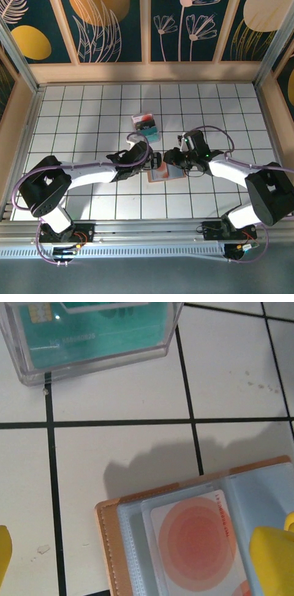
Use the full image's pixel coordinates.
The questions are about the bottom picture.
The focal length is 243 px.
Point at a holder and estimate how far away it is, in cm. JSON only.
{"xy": [91, 333], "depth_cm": 13.9}
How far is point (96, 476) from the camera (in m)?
0.147
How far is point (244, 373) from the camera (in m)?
0.203
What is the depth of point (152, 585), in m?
0.135
